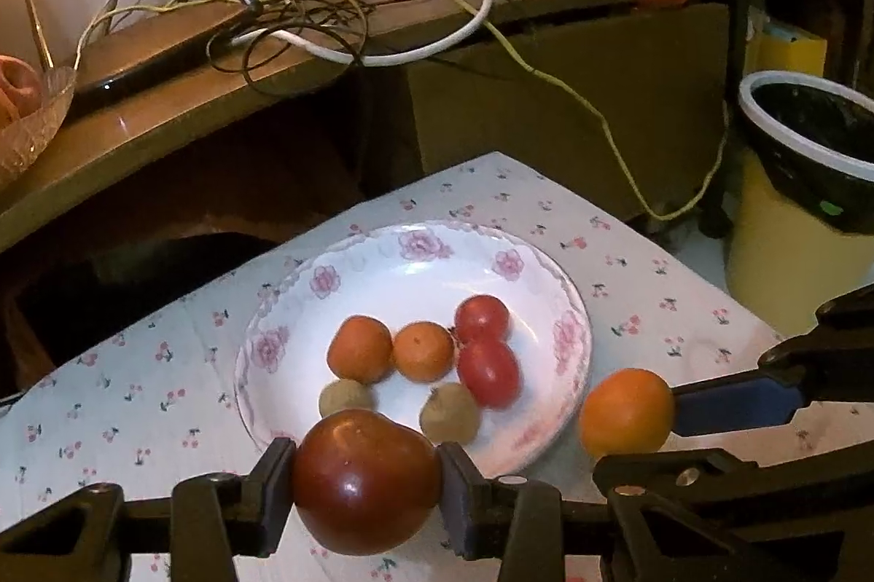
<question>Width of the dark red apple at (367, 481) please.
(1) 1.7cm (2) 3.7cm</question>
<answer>2</answer>
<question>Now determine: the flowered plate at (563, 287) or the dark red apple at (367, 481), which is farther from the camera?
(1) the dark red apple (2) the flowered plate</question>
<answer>2</answer>
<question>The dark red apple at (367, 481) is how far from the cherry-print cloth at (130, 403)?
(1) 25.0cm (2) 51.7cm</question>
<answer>1</answer>
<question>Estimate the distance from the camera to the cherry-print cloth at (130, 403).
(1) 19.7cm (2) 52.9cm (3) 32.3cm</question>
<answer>3</answer>
